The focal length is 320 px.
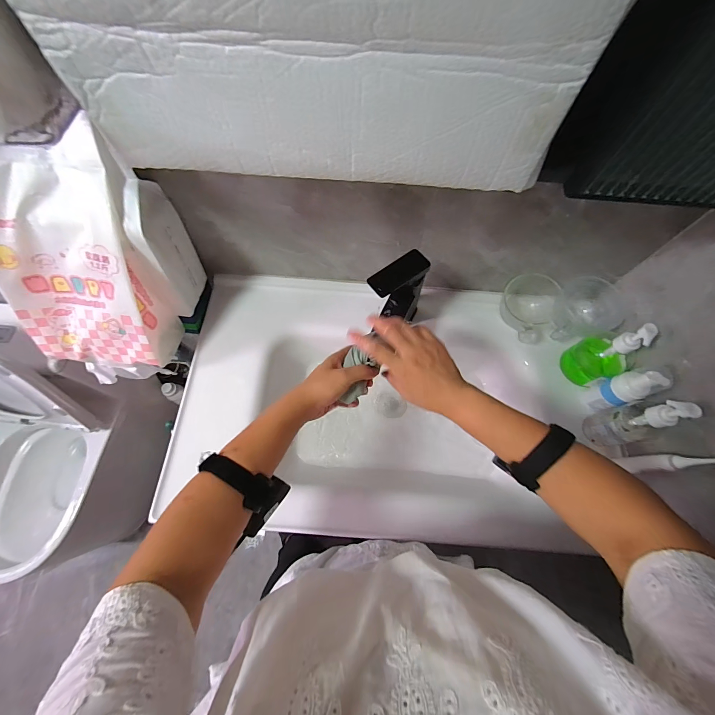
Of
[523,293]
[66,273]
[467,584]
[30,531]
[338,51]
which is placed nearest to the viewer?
[338,51]

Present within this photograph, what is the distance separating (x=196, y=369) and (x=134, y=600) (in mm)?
418

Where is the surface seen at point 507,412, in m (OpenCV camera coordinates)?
(0.177, 0.065, 0.376)

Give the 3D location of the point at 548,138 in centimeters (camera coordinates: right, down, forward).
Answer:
(16.6, -19.0, 27.8)

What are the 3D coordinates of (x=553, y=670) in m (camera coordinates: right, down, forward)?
(0.128, 0.205, 0.209)

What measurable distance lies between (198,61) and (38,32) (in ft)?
0.37

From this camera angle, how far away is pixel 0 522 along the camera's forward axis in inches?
36.87

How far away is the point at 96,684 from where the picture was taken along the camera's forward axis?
0.620 feet

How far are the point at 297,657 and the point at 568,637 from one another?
186 millimetres

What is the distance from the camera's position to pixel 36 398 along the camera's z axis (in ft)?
2.65

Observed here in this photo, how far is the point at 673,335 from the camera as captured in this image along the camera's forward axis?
501 mm

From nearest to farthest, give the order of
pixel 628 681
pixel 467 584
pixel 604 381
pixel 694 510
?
pixel 628 681 → pixel 467 584 → pixel 694 510 → pixel 604 381

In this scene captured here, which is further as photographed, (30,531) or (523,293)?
(30,531)

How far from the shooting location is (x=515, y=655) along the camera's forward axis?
8.47 inches

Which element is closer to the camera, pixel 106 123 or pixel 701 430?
pixel 106 123

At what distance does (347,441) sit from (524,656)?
472mm

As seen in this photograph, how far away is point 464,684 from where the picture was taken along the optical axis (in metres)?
0.20

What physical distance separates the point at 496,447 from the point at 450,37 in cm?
37.2

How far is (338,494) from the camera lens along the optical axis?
54.6 cm

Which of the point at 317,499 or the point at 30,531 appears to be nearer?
the point at 317,499

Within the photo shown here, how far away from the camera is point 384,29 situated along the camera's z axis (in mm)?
219

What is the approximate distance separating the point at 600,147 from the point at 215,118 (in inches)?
13.94

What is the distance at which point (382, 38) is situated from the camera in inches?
8.83
